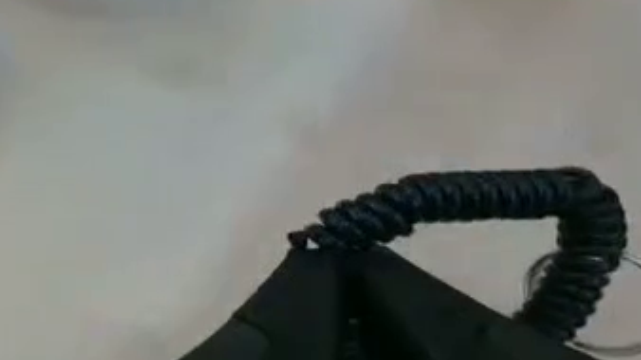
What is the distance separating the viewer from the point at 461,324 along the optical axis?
0.071 metres

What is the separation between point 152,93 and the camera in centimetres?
24.9

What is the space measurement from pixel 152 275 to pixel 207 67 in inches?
3.48

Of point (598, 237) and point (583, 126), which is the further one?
point (583, 126)

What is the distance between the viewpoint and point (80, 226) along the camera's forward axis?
23.2 cm

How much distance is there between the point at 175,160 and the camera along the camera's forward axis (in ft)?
0.791

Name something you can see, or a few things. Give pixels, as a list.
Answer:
- black coiled elastic ring (469,199)
- small metal key ring (622,307)
- black coil (319,232)

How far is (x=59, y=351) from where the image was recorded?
218mm

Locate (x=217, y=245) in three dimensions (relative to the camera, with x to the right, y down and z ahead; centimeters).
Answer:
(-4.0, 2.5, 23.1)

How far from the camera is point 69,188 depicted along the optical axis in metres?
0.237

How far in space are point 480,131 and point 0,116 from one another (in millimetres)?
195

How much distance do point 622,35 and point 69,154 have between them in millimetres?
230

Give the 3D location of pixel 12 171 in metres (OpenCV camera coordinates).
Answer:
(-0.125, -0.003, 0.239)

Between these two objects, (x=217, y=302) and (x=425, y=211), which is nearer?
(x=425, y=211)

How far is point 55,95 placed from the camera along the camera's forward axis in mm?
248

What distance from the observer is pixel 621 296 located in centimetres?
22.7

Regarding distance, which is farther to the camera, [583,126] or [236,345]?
[583,126]
